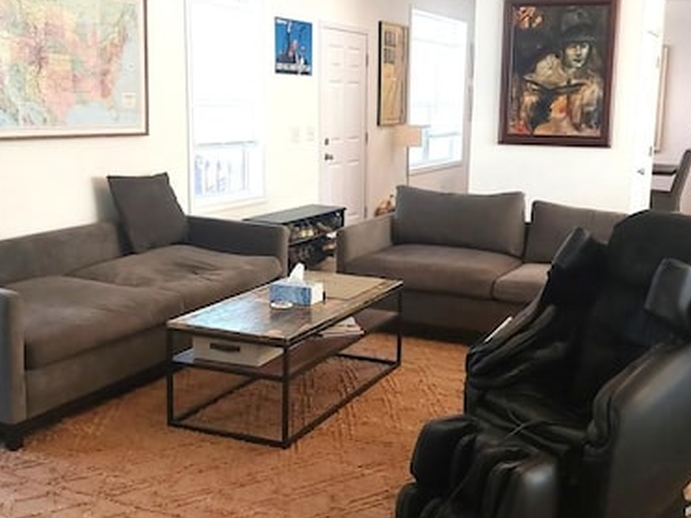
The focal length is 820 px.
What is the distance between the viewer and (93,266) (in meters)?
4.61

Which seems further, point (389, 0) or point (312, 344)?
point (389, 0)

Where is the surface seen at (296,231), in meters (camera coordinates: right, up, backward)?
(-0.35, 0.20, -6.04)

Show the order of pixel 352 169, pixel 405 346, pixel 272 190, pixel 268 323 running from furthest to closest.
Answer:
pixel 352 169, pixel 272 190, pixel 405 346, pixel 268 323

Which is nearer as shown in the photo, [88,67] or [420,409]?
[420,409]

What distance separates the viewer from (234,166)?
6.19 metres

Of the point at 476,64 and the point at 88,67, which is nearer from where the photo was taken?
the point at 88,67

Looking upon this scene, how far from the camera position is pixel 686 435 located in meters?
2.46

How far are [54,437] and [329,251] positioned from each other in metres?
3.21

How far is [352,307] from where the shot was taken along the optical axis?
12.4 ft

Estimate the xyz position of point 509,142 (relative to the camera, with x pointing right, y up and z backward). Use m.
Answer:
(1.32, 0.94, -6.48)

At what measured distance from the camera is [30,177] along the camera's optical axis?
14.8 feet

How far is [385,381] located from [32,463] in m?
1.63

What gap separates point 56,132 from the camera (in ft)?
15.2

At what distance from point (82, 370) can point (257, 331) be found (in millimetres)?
813

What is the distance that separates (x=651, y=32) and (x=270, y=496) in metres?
4.87

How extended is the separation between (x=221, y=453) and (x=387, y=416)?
76 cm

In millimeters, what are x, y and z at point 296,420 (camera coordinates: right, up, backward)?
(-209, -704, -3664)

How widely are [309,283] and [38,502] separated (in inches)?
57.9

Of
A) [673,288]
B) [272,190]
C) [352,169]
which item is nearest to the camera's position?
[673,288]

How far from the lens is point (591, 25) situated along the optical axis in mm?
6028

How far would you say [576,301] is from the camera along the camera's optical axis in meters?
3.00

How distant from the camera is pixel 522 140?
643 cm
